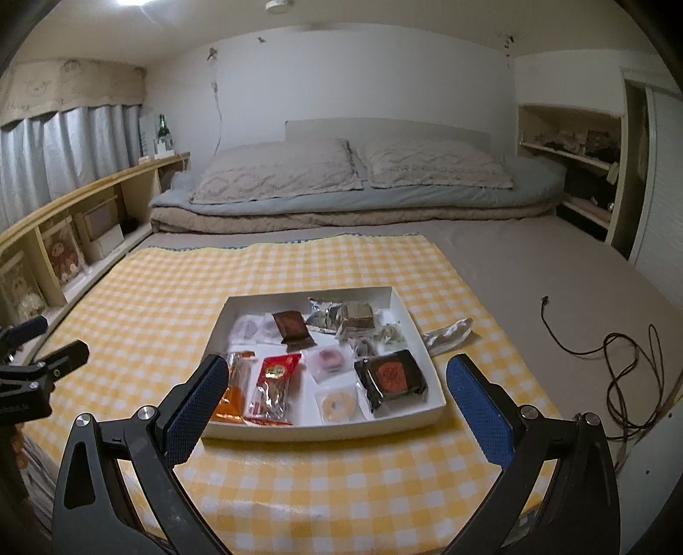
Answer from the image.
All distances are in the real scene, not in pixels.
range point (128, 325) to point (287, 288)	39.9 cm
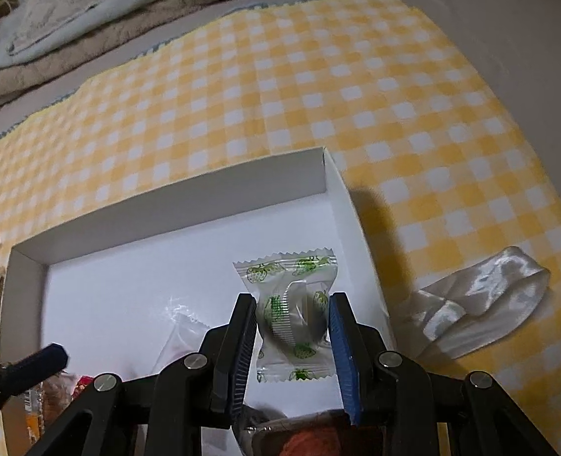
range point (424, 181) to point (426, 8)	36.6 cm
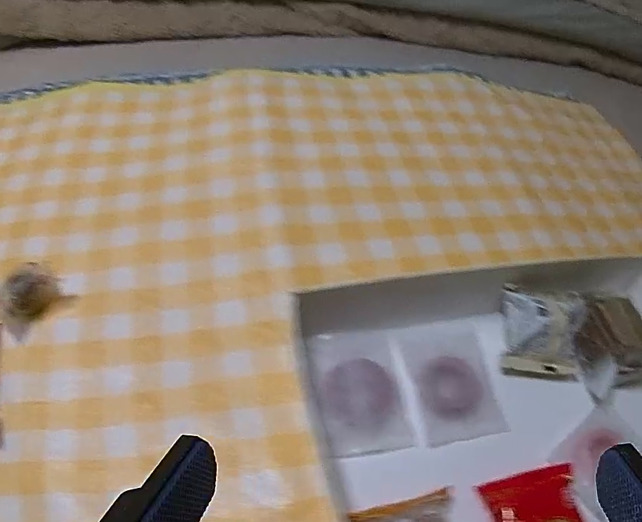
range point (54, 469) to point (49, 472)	0.4 cm
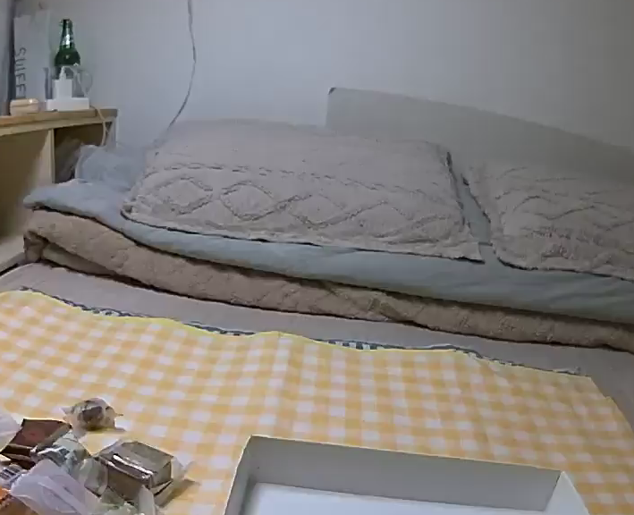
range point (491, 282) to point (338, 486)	65.2 cm
